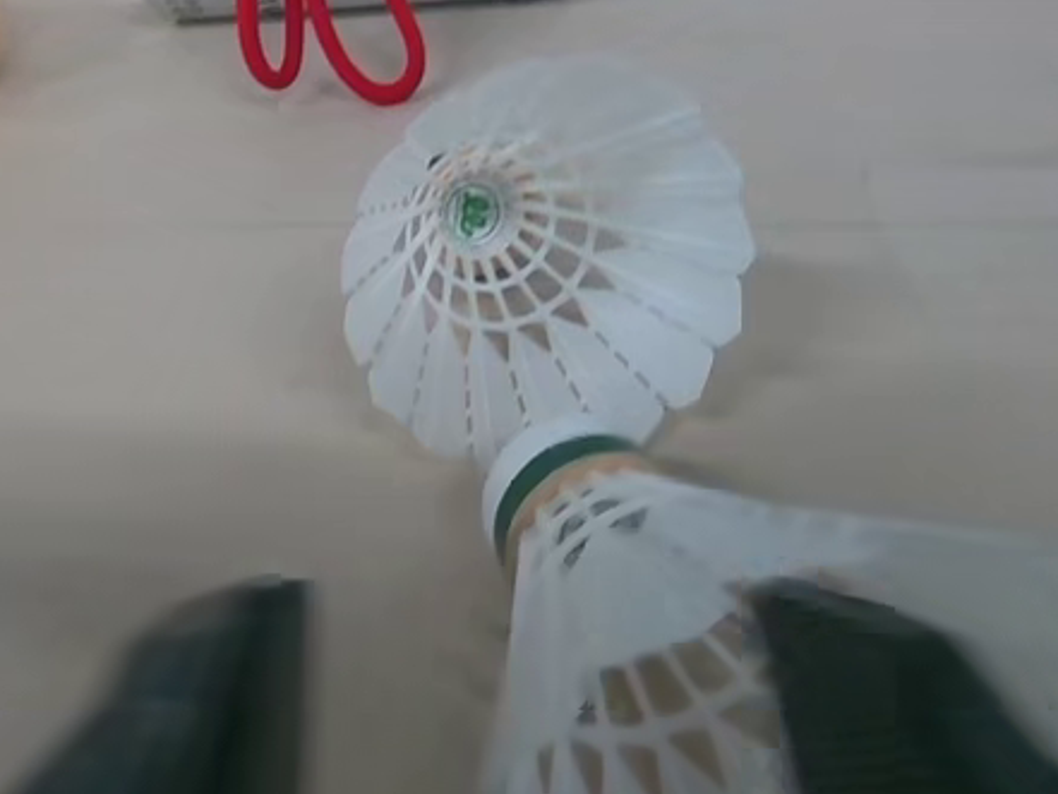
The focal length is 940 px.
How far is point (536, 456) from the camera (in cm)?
14.9
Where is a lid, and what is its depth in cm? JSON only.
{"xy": [555, 444], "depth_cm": 15.0}
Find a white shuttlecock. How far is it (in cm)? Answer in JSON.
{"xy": [548, 253], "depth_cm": 17.2}
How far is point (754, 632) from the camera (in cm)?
10.1
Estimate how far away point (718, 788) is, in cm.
10.2
